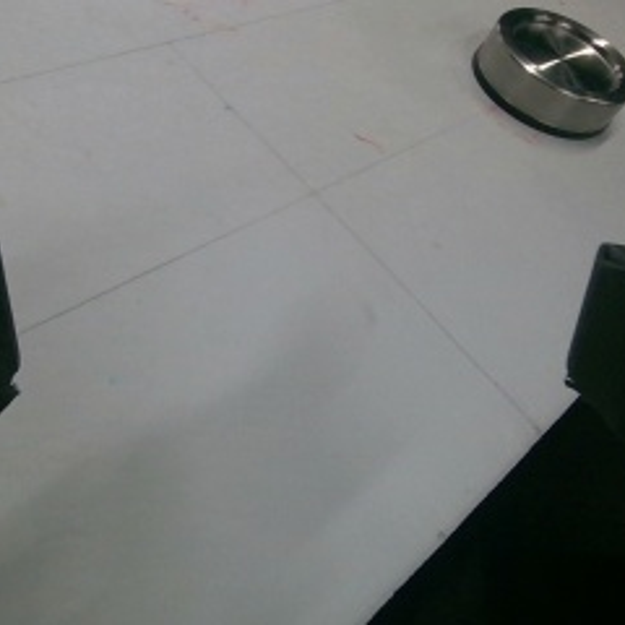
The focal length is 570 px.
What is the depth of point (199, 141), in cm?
20.2
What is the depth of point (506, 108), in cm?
26.2
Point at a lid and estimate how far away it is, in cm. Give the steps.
Position in the image: (555, 71)
Opposite edges: (491, 28), (614, 116)
Span in pixels = sqrt((614 - 491)^2 + (116 - 28)^2) = 151 px
Real span ≈ 6.9 cm
Depth = focal length * real span / span in pixels = 570 * 6.9 / 151 = 26.0 cm
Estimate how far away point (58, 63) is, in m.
0.207
